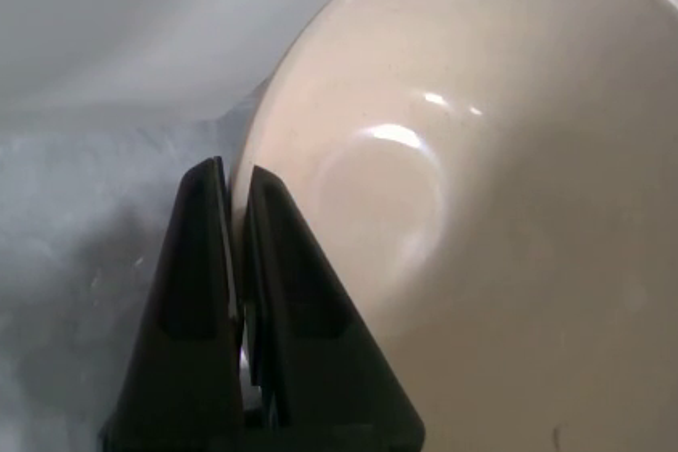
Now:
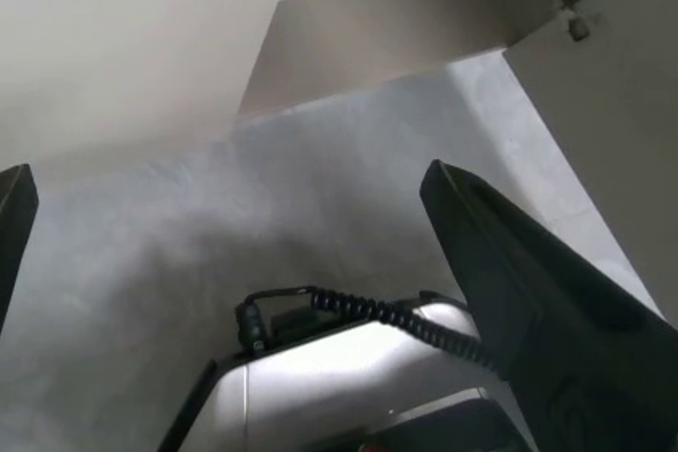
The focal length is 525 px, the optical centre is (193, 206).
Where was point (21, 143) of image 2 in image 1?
[59, 90]
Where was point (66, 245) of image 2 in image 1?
[44, 192]
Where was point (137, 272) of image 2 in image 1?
[108, 229]
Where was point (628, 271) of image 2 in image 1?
hidden
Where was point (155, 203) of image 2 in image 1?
[135, 166]
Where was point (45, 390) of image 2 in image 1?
[2, 328]
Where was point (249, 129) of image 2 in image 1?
[232, 113]
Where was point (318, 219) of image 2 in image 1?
hidden
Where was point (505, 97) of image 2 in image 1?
hidden
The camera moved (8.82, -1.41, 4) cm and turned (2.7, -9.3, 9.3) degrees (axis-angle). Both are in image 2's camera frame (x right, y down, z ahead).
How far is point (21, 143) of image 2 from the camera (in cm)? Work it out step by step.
Match in image 1: (59, 90)
Lens distortion: small
With the camera's turn undone = (59, 90) rotated by (-2.7, 9.3, -9.3) degrees = (133, 134)
Disparity in x = 133 - 21 = 112 px
Pixels from centre = 133 - 193 = -60 px
Depth = (focal length * move right - pixels from centre * move ahead) / disparity = (525 * 8.82 - (-60) * 4) / 112 = (4630.5 - (-240)) / 112 = 4870.5 / 112 = 43.5 cm
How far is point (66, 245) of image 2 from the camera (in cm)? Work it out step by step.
Match in image 1: (44, 192)
Lens distortion: small
With the camera's turn undone = (44, 192) rotated by (-2.7, 9.3, -9.3) degrees = (134, 233)
Disparity in x = 134 - 66 = 68 px
Pixels from centre = 134 - 193 = -59 px
Depth = (focal length * move right - pixels from centre * move ahead) / disparity = (525 * 8.82 - (-59) * 4) / 68 = (4630.5 - (-236)) / 68 = 4866.5 / 68 = 71.6 cm
